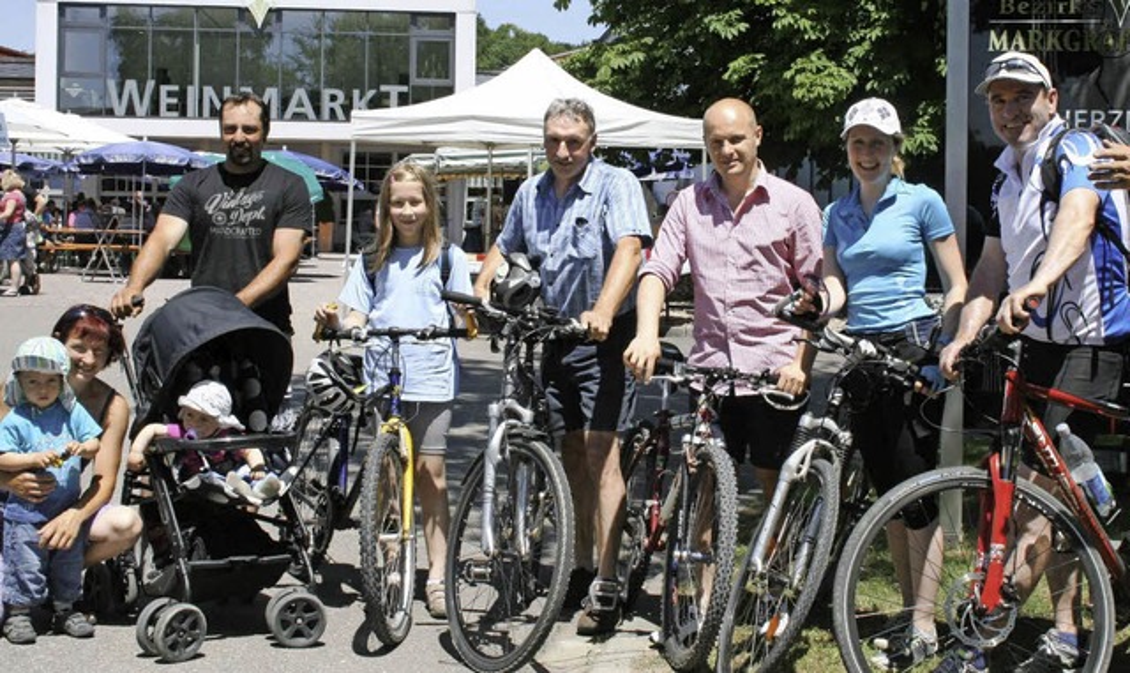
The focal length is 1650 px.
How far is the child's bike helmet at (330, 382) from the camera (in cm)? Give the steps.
Endpoints: (333, 351), (333, 414)
True span ≈ 25.3 cm
Span in pixels = 414 − 351 = 63 px
Distance = focal length × true span / span in pixels = 1650 × 25.3 / 63 = 662.6 cm
